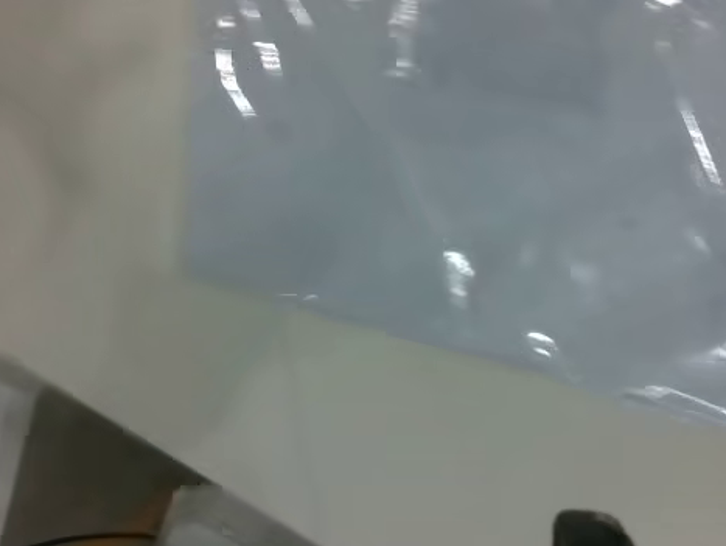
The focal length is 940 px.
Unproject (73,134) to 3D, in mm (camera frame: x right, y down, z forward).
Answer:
(-160, -76, 530)

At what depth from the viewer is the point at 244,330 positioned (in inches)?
19.67

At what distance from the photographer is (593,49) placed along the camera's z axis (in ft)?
1.288

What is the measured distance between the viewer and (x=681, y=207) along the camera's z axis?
38.8 centimetres

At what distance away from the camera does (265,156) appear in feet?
1.563

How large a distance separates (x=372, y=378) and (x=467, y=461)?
61mm

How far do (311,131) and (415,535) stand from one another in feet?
0.680

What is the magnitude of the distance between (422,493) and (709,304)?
166 millimetres

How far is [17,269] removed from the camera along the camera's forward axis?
56.6 cm

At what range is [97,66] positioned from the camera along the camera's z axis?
0.516 m

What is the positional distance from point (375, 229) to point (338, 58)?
0.081 m

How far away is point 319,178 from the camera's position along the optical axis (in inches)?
18.28

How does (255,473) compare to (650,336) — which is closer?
(650,336)

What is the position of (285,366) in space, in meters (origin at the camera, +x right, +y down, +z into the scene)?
(-0.041, 0.049, 0.491)

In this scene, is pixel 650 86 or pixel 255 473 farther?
pixel 255 473

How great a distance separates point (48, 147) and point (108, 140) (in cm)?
4.3

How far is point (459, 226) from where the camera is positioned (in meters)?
0.433

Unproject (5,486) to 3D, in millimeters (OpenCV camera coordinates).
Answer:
(-407, 243, 1075)

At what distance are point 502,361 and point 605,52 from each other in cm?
14.1

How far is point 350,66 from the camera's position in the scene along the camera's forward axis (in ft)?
1.460
